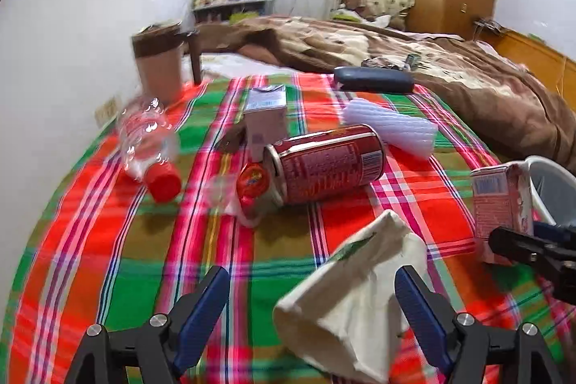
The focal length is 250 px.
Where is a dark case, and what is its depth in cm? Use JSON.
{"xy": [372, 79], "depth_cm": 37.0}
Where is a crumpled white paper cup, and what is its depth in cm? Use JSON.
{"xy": [350, 302], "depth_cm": 11.3}
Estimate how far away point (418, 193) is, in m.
0.213
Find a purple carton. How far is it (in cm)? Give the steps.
Pixel: (264, 119)
Edges: (243, 124), (287, 121)
Apparent size = √((287 − 243)² + (124 − 121)²) = 44 px
Physical size ≈ 3.7 cm
Depth = focal length × physical size ÷ apparent size = 250 × 3.7 ÷ 44 = 21.0 cm
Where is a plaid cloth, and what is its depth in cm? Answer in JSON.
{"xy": [114, 241], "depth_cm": 15.5}
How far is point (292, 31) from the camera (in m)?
0.921
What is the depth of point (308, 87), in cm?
36.7
